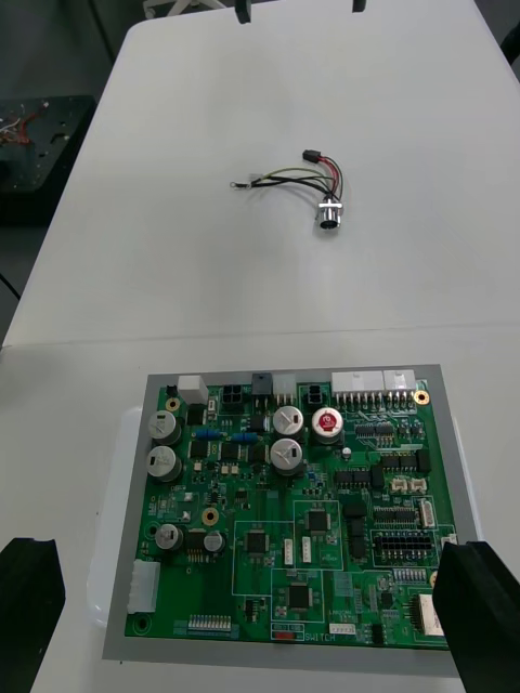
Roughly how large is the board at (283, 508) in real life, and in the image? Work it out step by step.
Real size ~ 17.5 cm
Opposite edges: (143, 502), (451, 516)
Size in pixels = sqrt((451 - 143)**2 + (516 - 502)**2) = 308 px
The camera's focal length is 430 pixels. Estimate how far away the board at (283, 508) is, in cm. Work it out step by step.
Distance from the camera = focal length * real size / size in pixels = 430 * 17.5 / 308 = 24.4 cm
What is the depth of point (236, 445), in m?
0.263
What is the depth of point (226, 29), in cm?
90.3
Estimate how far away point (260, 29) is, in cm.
88.1
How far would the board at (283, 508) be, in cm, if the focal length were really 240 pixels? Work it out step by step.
Distance from the camera = focal length * real size / size in pixels = 240 * 17.5 / 308 = 13.6 cm
